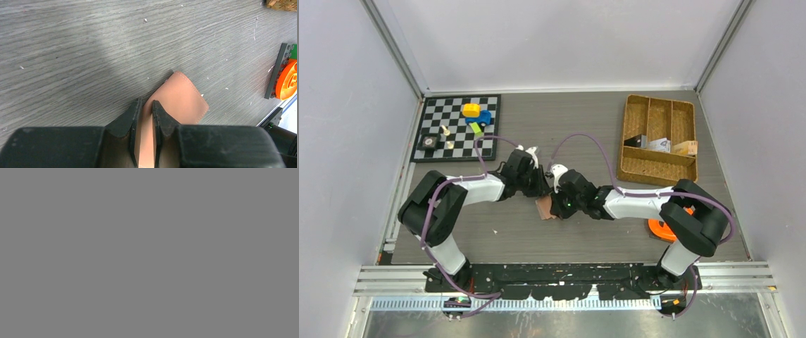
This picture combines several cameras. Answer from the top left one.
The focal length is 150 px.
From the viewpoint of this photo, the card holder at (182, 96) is 16.1 centimeters away.
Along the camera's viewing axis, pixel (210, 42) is 18.8 centimeters out.
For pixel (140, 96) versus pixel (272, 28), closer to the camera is pixel (140, 96).
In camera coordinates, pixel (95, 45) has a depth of 11.4 centimeters.
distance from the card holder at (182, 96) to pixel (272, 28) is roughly 24.8 centimeters
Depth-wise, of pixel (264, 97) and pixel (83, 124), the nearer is pixel (83, 124).
